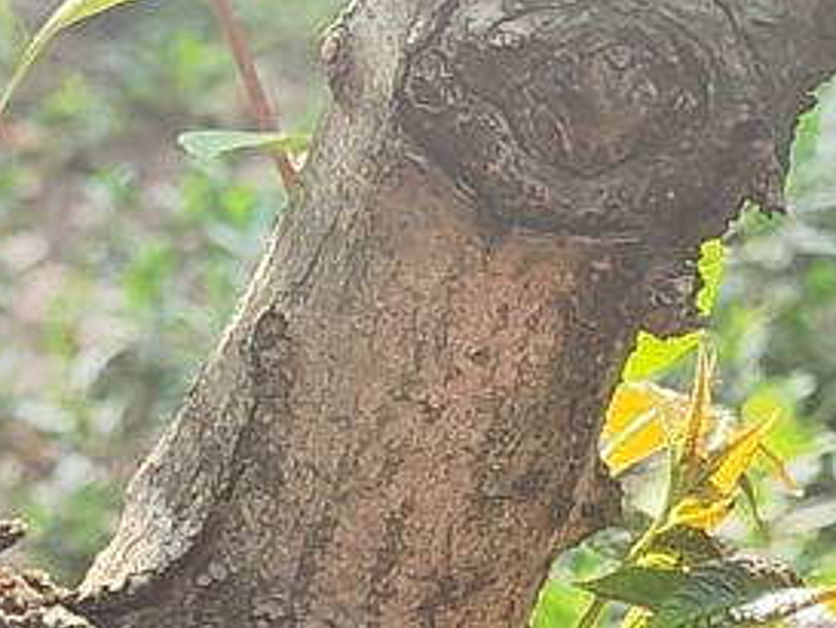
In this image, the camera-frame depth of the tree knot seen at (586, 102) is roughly 45 cm.
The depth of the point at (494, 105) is 45 cm.
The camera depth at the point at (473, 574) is 50 cm.
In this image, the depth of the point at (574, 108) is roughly 45 cm.
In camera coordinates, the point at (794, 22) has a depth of 45 cm.
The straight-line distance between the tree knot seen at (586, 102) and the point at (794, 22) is 3 cm.
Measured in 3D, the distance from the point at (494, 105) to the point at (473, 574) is 8 cm.
